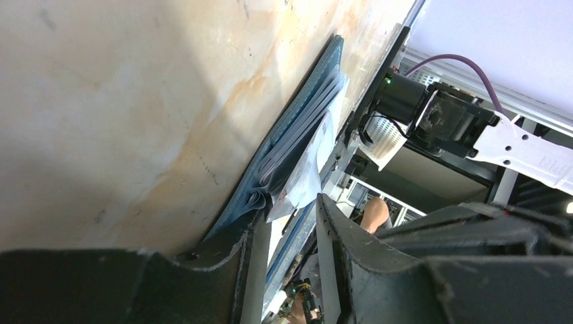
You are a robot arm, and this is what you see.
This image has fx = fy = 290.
[request] Who's farther from the camera here, point (315, 109) or point (396, 73)?
[reply] Point (396, 73) is the more distant one.
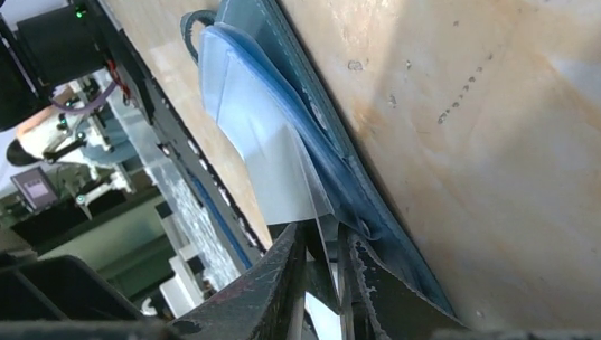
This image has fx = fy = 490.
[request] Who's farther from the camera here, point (40, 93) or point (575, 111)?
[reply] Point (40, 93) is the more distant one.
